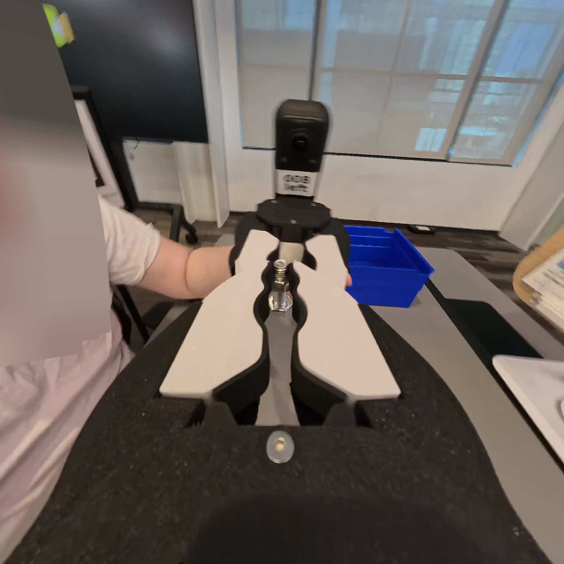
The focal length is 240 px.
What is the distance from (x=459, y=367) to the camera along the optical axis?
1.293 feet

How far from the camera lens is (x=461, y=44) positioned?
6.908 ft

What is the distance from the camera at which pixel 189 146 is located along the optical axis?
236.8 centimetres

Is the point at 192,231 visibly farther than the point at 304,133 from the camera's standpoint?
Yes

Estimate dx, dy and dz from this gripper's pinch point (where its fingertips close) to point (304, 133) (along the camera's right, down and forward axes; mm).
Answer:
(18, -106, 42)

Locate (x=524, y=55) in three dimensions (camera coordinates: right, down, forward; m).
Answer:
(2.166, -2.027, 2.113)

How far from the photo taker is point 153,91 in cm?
128.5

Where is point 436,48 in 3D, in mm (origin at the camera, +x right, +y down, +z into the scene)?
(1392, -2097, 2129)

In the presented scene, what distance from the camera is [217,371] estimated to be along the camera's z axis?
68mm

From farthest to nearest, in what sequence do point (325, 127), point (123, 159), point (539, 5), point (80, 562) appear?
point (539, 5)
point (123, 159)
point (325, 127)
point (80, 562)

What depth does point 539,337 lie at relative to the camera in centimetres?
45.8

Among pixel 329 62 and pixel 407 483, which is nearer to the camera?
pixel 407 483

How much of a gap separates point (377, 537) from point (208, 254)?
1.392ft

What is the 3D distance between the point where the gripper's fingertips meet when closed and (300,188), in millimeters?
125

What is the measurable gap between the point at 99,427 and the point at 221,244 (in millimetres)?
699

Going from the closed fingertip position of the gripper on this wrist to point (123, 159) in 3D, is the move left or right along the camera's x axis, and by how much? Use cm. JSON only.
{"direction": "left", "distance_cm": 103.7}

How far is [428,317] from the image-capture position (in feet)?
1.613

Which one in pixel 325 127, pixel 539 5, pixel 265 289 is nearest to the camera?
pixel 265 289

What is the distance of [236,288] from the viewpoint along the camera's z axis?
10.1cm

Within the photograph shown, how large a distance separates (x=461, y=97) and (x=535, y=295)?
9.928 feet

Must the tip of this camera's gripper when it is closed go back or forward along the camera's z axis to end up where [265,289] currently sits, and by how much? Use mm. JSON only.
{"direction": "back", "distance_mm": 41}

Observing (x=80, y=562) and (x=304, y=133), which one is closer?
(x=80, y=562)

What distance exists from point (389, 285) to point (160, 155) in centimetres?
297.2

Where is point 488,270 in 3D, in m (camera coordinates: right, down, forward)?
(1.886, -0.101, 2.163)

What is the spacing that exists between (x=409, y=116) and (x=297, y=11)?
1.382 metres

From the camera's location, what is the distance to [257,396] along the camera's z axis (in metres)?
0.074

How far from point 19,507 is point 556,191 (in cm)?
379.8
